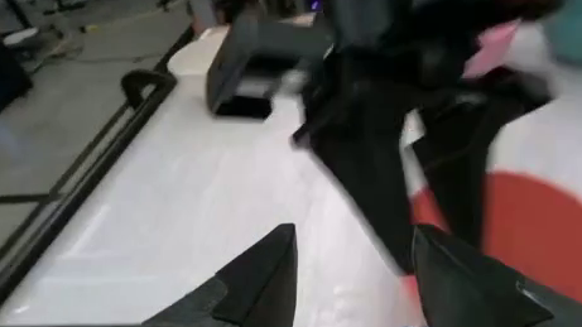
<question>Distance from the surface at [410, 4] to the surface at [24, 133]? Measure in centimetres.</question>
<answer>I'd say 318.6 cm.</answer>
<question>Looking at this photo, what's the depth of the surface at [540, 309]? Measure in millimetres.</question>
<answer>About 59 mm from the camera.</answer>
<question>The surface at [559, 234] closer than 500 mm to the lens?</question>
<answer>yes</answer>
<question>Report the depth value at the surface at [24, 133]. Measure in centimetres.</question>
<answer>278.2 cm or so.</answer>
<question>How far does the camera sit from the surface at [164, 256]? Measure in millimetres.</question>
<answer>Approximately 452 mm.</answer>
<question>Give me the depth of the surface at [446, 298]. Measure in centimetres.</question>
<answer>I'd say 8.1 cm.</answer>
